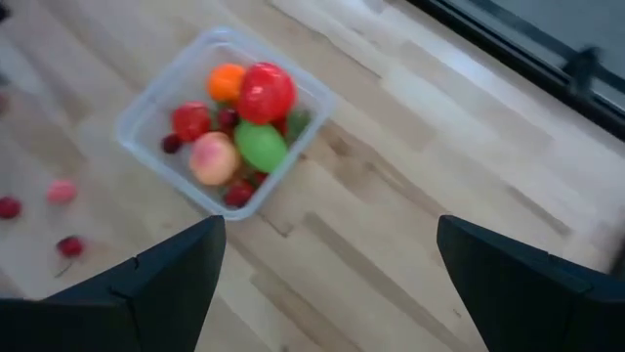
To slip past the red fruit seen at (191, 115) without contact, should the gripper travel along the right or left part of the frame? right
Seen from the wrist camera, if the gripper carried a box over to the red fruit seen at (191, 115), which way would the gripper move, right or left? left
